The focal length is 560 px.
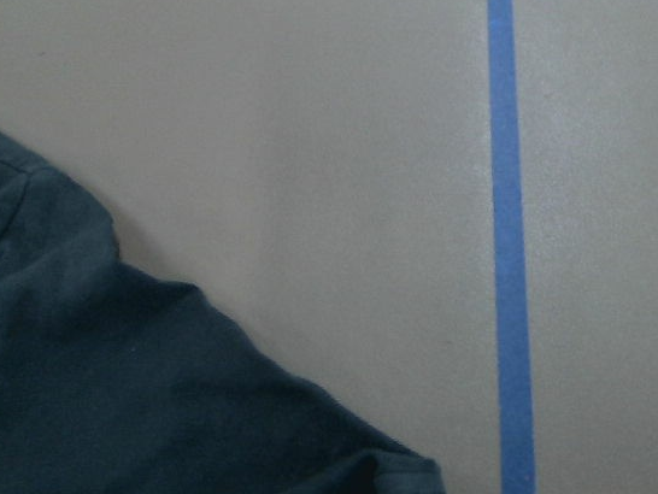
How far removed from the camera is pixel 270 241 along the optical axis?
210 mm

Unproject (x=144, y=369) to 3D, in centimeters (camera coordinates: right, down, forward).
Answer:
(-6.5, 4.3, 19.8)

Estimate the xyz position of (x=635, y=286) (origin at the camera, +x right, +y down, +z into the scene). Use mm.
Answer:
(99, 13, 175)

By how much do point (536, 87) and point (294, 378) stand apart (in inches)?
5.55

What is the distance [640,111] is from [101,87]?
0.226 metres

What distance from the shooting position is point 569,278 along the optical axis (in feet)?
0.592

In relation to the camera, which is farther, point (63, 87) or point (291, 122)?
point (63, 87)

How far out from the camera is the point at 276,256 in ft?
0.678

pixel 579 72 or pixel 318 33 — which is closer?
pixel 579 72

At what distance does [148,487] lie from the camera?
0.596 feet

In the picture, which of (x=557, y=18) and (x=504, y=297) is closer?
(x=504, y=297)

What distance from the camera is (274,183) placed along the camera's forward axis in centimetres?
21.9

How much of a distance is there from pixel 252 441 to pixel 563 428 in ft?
0.318

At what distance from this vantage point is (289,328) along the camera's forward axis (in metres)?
0.195

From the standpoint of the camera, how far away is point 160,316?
0.205m

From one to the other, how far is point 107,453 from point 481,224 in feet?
0.489

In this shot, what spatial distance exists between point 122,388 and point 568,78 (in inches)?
7.83

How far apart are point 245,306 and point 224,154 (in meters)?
0.066

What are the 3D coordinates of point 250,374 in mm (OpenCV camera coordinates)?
(-27, 43, 190)

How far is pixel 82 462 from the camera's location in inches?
7.46

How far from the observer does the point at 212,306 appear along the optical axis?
8.03 inches

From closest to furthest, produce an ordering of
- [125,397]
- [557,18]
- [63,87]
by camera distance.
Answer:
[125,397] → [557,18] → [63,87]

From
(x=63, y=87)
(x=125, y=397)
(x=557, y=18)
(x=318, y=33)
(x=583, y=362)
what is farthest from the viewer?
(x=63, y=87)
